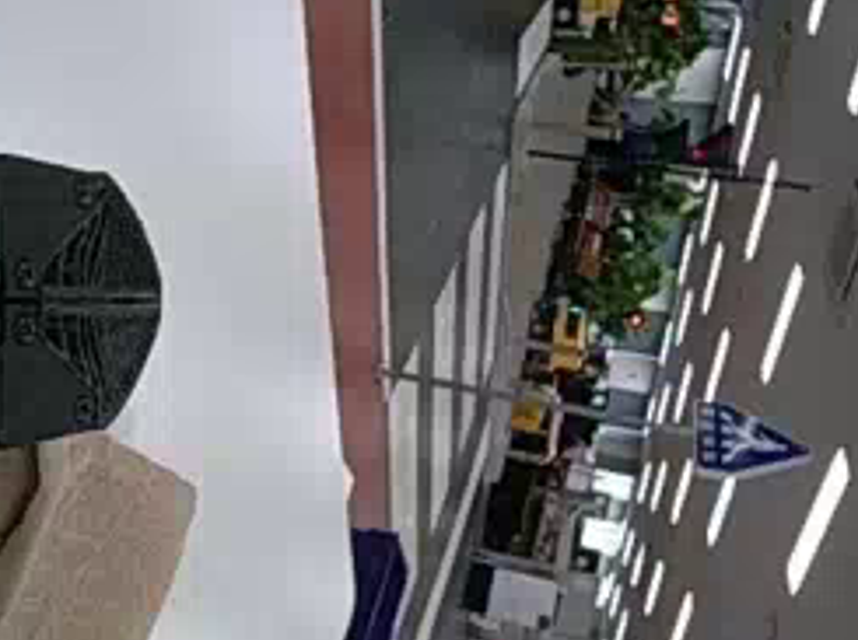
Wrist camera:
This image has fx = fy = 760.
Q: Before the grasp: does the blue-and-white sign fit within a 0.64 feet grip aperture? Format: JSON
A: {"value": false}
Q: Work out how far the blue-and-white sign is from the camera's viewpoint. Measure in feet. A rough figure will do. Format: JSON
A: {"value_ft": 11}
